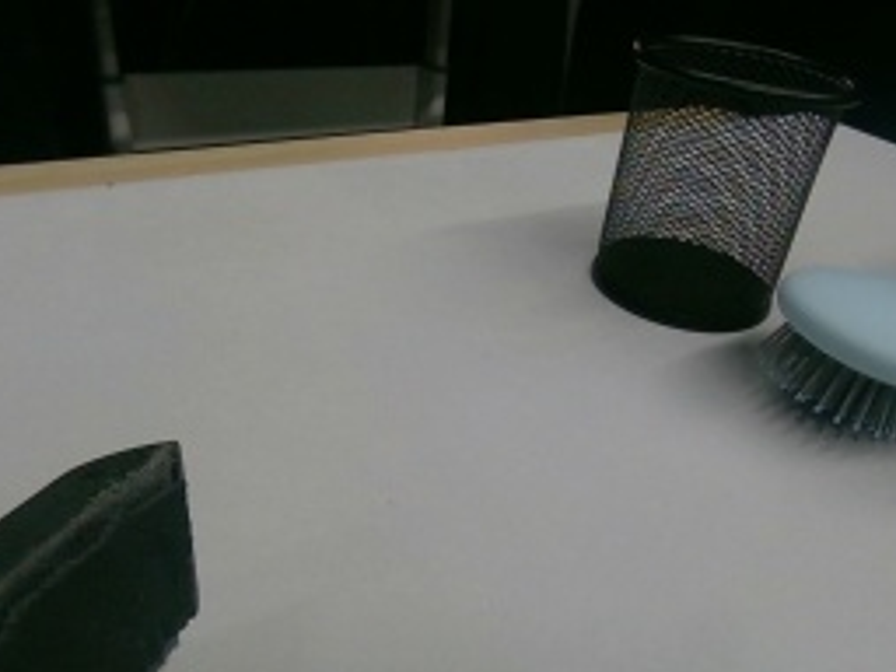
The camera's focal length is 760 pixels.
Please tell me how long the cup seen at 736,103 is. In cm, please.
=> Approx. 12.1cm.
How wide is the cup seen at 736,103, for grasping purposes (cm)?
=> Approx. 7.5cm.
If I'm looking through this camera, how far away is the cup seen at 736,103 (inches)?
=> Approx. 10.6in.
